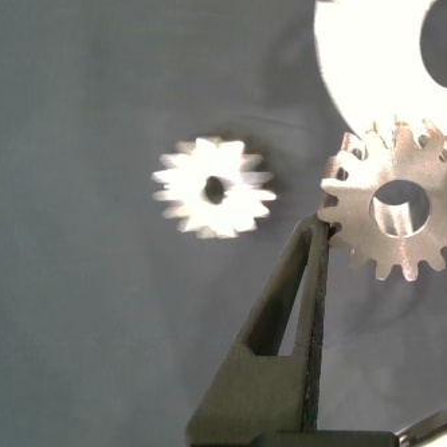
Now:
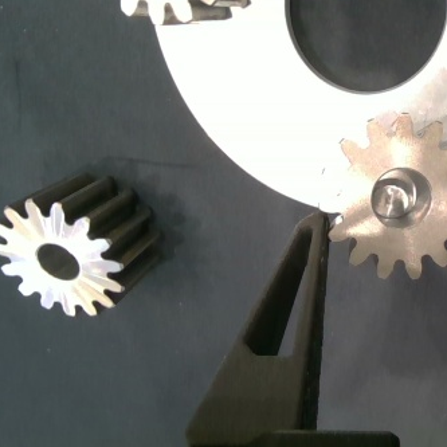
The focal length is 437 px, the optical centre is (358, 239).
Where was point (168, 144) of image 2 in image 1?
[301, 111]
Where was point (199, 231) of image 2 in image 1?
[306, 181]
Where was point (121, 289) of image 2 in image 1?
[266, 214]
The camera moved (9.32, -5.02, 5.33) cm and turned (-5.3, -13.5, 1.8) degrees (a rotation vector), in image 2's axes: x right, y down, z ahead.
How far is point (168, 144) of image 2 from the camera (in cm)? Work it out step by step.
Match in image 1: (301, 111)
Lens distortion: small
Without the rotation = (301, 111) rotated by (5.3, 13.5, -1.8) degrees = (400, 67)
Parallax in x = 400 - 168 = 232 px
Pixels from centre = 400 - 358 = 42 px
Depth = (focal length × move right - pixels from centre × move ahead) / parallax = (437 × 9.32 - 42 × 5.33) / 232 = (4072.84 - 223.86) / 232 = 3848.98 / 232 = 16.6 cm
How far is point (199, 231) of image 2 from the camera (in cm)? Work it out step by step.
Match in image 1: (306, 181)
Lens distortion: small
Without the rotation = (306, 181) rotated by (5.3, 13.5, -1.8) degrees = (407, 139)
Parallax in x = 407 - 199 = 208 px
Pixels from centre = 407 - 358 = 49 px
Depth = (focal length × move right - pixels from centre × move ahead) / parallax = (437 × 9.32 - 49 × 5.33) / 208 = (4072.84 - 261.17) / 208 = 3811.67 / 208 = 18.3 cm
